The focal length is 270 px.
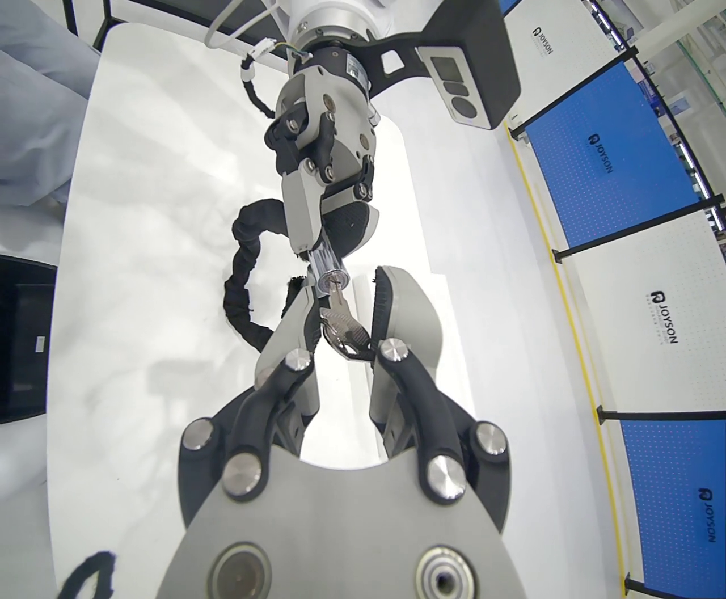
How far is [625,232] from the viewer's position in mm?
2228

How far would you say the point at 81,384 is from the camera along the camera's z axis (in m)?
0.27

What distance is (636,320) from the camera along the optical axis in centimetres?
224.8

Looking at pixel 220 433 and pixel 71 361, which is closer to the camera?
pixel 220 433

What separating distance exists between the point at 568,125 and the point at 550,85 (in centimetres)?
50.6

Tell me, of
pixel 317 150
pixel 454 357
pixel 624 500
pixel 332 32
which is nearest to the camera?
pixel 317 150

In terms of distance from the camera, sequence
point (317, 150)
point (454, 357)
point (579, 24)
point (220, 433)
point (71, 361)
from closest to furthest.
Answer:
1. point (220, 433)
2. point (317, 150)
3. point (71, 361)
4. point (454, 357)
5. point (579, 24)

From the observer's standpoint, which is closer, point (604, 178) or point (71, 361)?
point (71, 361)

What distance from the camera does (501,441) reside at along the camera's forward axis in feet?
0.21

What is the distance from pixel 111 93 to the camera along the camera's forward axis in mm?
355

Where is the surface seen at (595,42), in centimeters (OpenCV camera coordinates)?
(223.5, -225.5, 221.5)

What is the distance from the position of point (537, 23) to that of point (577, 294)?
2844 mm

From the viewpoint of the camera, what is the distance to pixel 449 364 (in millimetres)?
512

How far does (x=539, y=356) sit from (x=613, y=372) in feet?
4.13

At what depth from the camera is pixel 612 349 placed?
2.41 meters

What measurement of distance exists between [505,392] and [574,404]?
96.3 centimetres

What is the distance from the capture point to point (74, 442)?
252mm

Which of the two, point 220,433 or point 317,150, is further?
point 317,150

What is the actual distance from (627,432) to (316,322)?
3604mm

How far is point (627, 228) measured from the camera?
7.254 ft

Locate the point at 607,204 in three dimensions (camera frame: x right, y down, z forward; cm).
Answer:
(226.9, -73.0, 229.3)

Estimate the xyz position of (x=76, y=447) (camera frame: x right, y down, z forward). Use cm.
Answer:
(-28.7, 16.7, 25.2)

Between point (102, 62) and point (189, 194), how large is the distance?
241 millimetres
